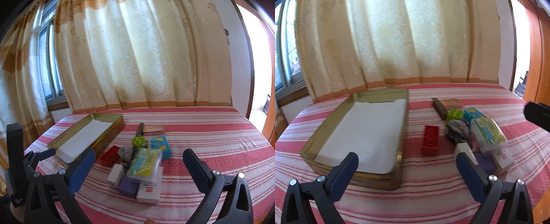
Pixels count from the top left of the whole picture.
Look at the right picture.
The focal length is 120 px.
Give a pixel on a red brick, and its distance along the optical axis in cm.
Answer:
(429,140), 20.7 cm

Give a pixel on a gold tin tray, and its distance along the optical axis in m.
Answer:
(399,158), 0.152 m

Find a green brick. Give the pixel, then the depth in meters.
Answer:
[455,113], 0.251 meters

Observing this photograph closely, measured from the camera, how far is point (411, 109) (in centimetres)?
34.6

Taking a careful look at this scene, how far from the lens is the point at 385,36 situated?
1.368 ft

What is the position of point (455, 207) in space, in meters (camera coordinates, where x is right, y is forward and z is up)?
(0.062, 0.115, -0.130)

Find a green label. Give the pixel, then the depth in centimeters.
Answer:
(488,135), 16.6 centimeters

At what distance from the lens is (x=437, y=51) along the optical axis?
1.513 ft

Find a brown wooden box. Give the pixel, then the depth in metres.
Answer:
(449, 103), 0.338 metres

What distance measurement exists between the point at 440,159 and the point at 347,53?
505mm

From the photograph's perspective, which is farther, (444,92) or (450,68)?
(450,68)

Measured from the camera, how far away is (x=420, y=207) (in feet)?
0.398

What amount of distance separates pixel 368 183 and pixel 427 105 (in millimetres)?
284

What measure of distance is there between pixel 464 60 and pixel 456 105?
317mm

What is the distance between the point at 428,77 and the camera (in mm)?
540

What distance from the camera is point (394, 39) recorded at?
412 mm

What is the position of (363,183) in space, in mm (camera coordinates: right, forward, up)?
(-71, 138, -104)

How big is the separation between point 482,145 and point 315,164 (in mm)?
276

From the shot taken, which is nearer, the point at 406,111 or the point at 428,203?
the point at 428,203

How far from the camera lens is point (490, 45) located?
0.451 meters

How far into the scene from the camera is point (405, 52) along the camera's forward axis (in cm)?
44.3

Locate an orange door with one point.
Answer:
(544,55)

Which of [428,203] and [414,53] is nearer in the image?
[428,203]
